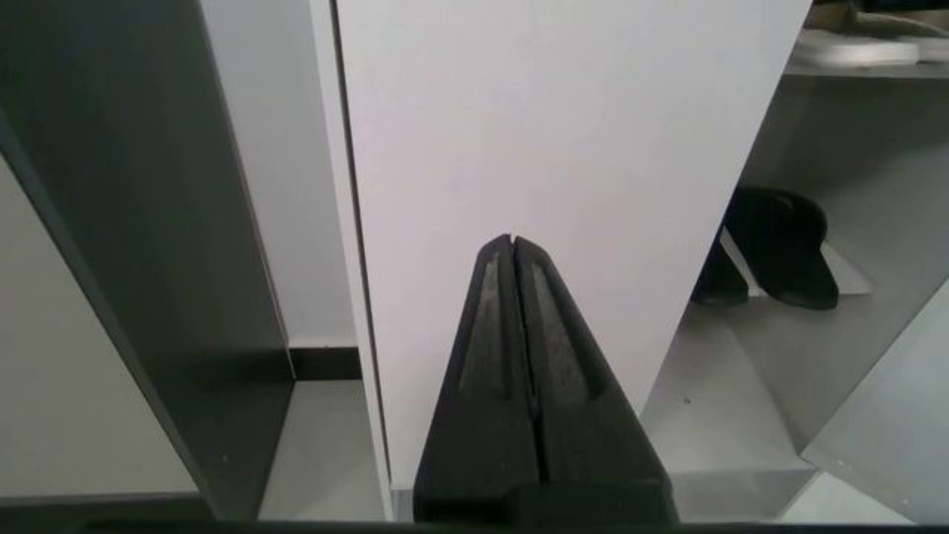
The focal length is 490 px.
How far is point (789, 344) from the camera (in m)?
0.620
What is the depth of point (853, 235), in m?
0.524
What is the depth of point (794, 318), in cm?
61.1
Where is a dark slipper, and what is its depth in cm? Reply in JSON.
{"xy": [776, 221], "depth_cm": 55.1}
